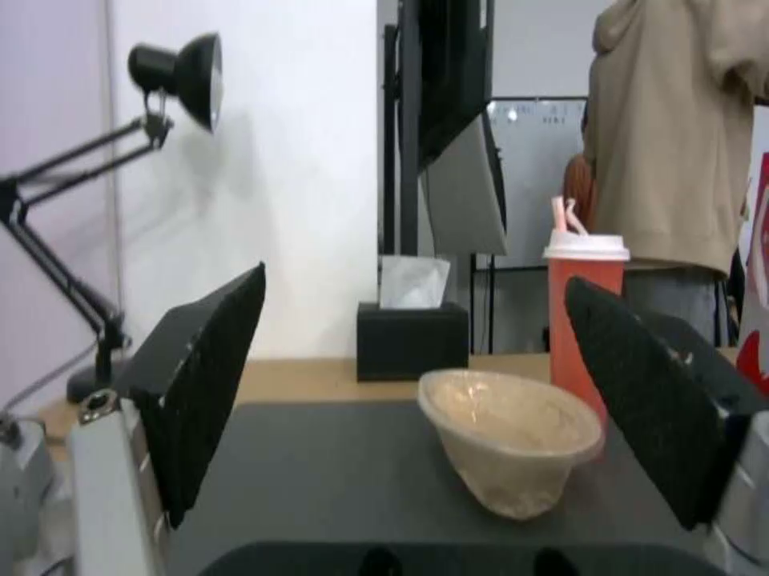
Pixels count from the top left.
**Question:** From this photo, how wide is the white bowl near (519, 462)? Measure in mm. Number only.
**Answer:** 175

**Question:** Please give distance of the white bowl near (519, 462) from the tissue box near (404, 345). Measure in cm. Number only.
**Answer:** 38.7

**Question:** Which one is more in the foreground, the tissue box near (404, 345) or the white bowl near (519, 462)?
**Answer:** white bowl

